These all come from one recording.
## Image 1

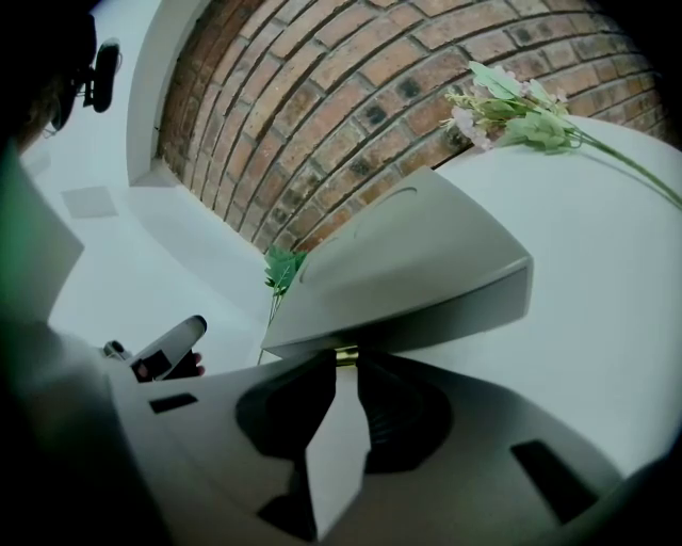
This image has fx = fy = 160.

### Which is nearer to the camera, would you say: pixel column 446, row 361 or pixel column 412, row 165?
pixel column 446, row 361

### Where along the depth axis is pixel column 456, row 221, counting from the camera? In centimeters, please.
7.6

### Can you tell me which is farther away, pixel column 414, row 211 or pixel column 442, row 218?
pixel column 414, row 211

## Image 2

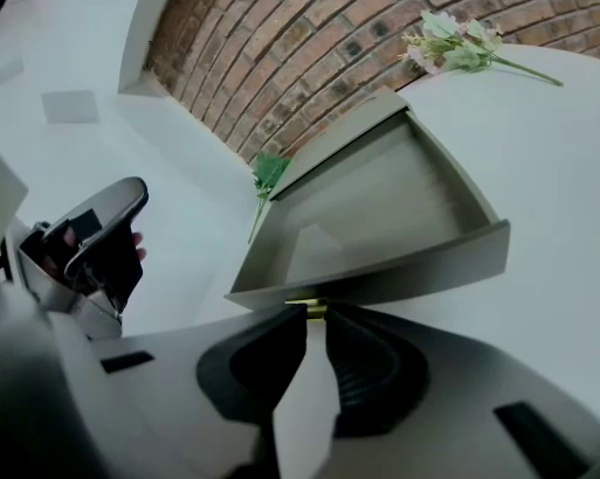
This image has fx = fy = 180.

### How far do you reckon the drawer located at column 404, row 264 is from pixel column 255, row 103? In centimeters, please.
57.3

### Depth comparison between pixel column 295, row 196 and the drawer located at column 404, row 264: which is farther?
pixel column 295, row 196

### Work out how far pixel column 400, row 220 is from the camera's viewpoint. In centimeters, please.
12.8

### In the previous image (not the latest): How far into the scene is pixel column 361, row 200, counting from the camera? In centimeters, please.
33.7

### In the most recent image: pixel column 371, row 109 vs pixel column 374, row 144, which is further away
pixel column 371, row 109

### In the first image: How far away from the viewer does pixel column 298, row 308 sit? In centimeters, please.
16.0

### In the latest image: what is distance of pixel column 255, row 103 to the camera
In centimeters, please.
42.9

